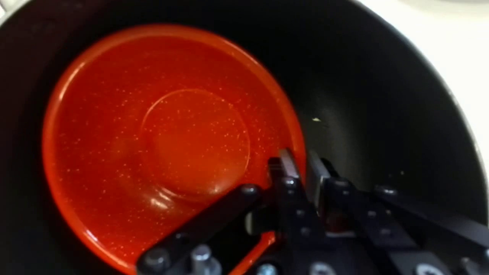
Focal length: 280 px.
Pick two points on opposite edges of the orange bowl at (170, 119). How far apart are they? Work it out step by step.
True size ≈ 14.1 cm
Edges: (52, 195), (266, 70)
Size in pixels = sqrt((266 - 52)^2 + (195 - 70)^2) = 248 px
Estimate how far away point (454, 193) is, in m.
0.132
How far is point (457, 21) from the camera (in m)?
0.188
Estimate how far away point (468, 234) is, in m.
0.096
